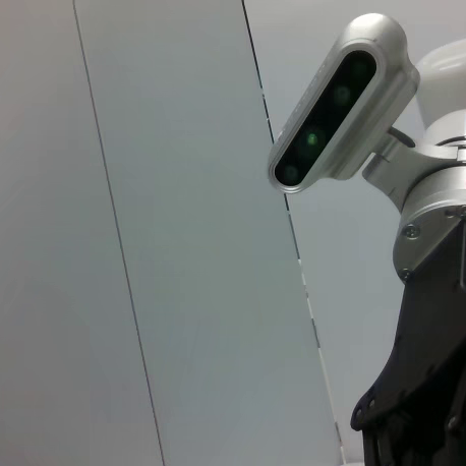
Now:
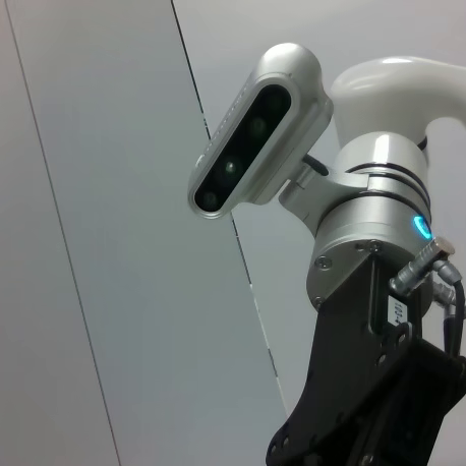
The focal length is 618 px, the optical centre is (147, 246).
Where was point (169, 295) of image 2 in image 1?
[216, 268]
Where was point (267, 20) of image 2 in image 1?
out of view
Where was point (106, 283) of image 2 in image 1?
[153, 252]
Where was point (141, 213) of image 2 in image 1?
[192, 182]
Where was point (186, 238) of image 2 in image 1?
[236, 211]
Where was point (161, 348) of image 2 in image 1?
[206, 321]
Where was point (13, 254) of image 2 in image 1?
[61, 217]
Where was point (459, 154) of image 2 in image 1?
out of view
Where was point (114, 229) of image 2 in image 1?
[163, 197]
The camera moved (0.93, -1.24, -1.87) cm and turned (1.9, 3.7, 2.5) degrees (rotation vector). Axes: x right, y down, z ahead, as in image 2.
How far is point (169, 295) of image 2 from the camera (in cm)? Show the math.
In image 1: (216, 268)
Lens distortion: small
Corrected for the turn = (216, 268) rotated by (-1.9, -3.7, -2.5) degrees = (177, 286)
Disparity in y = 286 - 295 = -9 px, too small to triangulate
Estimated depth ≈ 81.3 cm
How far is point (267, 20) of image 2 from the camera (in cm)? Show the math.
In image 1: out of view, so can't triangulate
Estimated depth ≈ 90.4 cm
